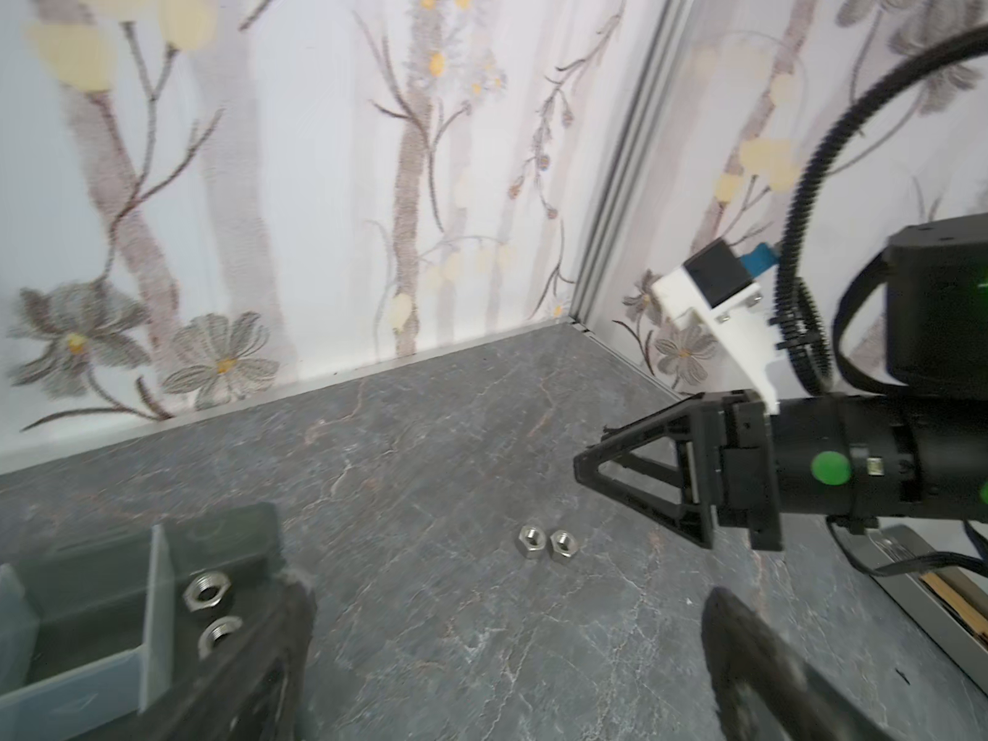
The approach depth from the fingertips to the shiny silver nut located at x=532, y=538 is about 7.9 inches.
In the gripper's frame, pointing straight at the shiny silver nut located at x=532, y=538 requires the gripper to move down.
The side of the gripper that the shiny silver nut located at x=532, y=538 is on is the right.
